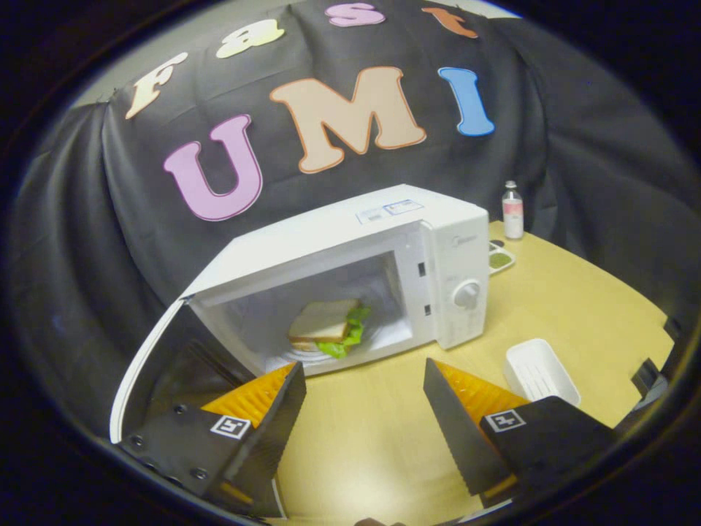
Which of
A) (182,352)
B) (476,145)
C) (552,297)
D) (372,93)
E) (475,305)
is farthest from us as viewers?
(476,145)

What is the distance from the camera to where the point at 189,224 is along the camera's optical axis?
55.9 centimetres

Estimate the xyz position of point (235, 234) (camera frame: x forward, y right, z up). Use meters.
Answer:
(0.598, -0.324, 0.091)

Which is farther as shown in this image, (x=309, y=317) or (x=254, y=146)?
(x=254, y=146)

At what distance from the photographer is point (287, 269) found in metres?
0.265

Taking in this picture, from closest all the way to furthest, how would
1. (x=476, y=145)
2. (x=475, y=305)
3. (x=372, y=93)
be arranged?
(x=475, y=305), (x=372, y=93), (x=476, y=145)

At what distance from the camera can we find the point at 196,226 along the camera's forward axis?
1.850 ft

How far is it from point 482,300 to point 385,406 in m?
0.232

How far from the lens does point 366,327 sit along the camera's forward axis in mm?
398

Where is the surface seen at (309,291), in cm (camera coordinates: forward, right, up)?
(56.1, -9.9, -8.0)

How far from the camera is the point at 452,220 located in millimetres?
245

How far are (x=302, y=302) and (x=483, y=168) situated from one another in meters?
0.707

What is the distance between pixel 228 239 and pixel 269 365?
0.423 meters

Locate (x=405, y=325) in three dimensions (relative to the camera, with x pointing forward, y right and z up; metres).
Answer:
(0.373, 0.093, -0.119)

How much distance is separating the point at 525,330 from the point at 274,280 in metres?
0.419

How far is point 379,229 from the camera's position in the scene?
0.884 feet

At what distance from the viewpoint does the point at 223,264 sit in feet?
1.125

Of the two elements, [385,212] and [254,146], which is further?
[254,146]

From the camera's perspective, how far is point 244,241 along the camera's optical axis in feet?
1.470

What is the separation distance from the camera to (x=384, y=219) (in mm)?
298

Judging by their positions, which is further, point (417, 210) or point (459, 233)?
point (417, 210)

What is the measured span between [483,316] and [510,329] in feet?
0.298

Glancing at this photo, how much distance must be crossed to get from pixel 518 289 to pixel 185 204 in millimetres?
887
